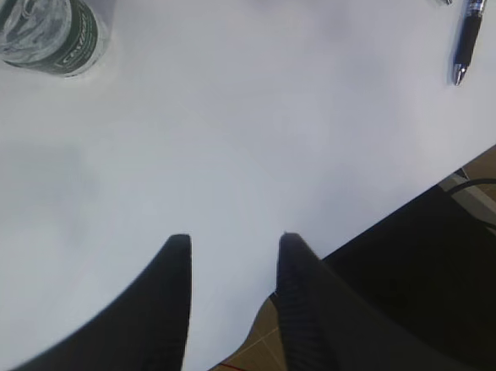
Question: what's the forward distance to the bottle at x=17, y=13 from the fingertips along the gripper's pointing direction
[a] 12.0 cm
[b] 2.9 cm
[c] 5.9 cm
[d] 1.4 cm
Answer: a

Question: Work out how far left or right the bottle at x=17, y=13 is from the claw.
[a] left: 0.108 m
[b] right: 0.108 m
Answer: a

